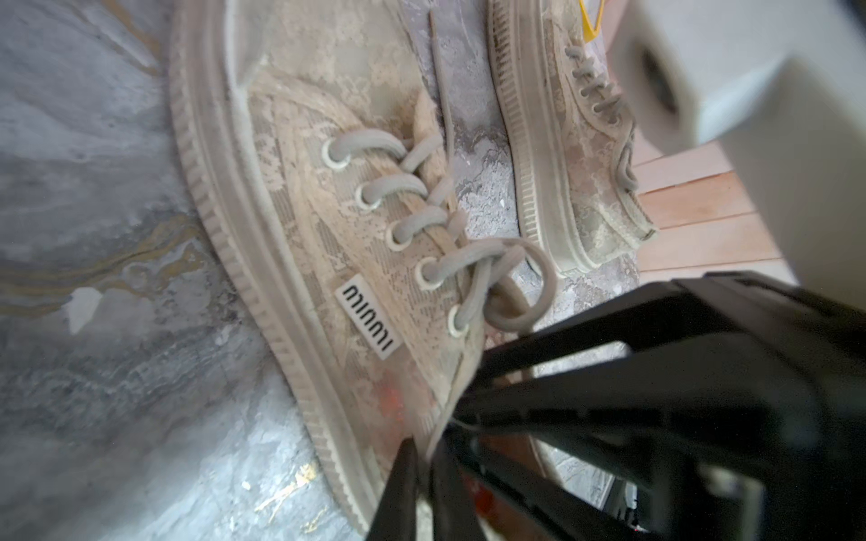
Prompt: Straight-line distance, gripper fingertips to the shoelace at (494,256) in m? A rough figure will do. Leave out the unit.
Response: 0.06

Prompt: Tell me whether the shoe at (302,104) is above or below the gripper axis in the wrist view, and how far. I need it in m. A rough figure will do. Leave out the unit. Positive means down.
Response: -0.09

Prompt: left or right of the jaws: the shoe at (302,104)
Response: left

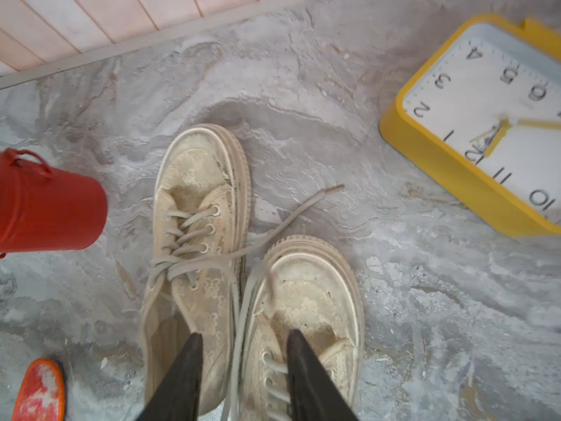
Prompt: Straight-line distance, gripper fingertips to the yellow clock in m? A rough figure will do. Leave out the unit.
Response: 0.23

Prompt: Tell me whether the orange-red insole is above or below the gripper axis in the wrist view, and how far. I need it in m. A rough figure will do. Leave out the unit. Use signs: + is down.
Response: +0.24

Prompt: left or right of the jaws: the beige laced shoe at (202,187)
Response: left

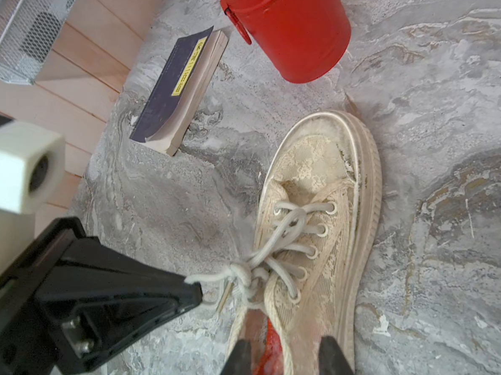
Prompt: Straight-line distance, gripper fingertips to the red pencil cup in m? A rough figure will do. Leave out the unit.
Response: 0.25

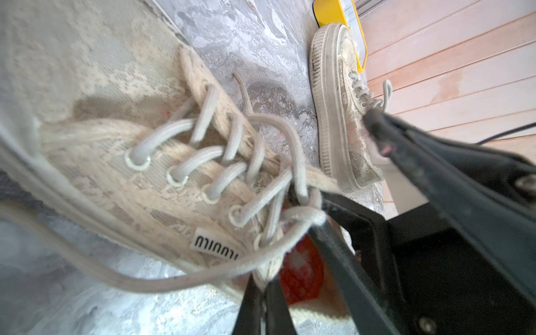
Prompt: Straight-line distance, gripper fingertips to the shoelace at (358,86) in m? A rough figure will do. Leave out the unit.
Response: 0.27

